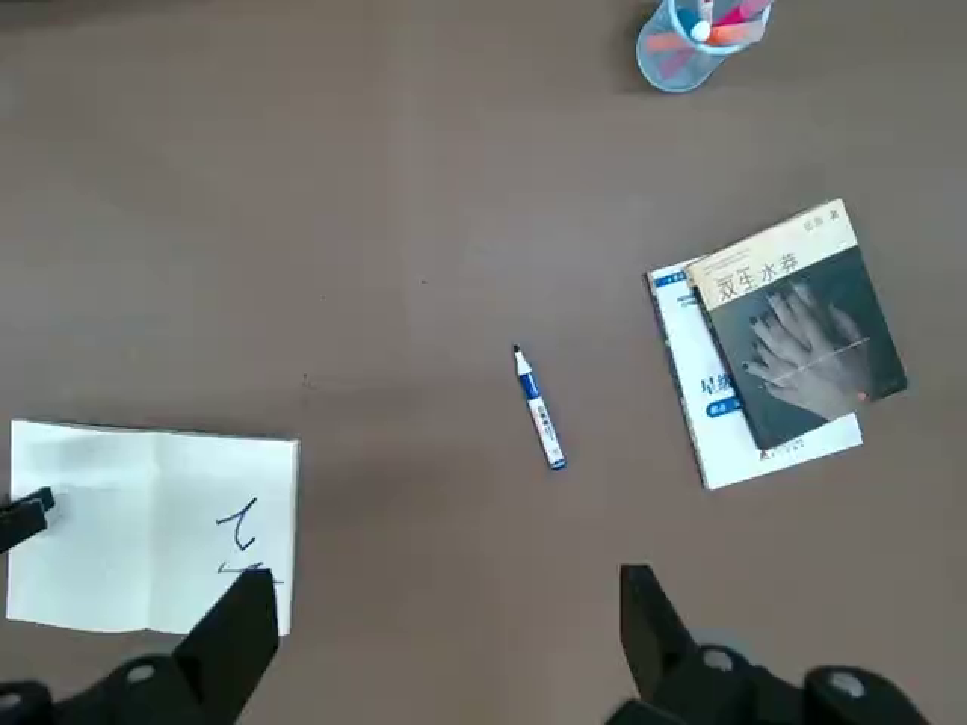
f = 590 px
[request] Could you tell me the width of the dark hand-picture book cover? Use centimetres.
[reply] 16.3 centimeters.
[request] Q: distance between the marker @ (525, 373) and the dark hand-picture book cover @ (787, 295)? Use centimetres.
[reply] 27.6 centimeters.
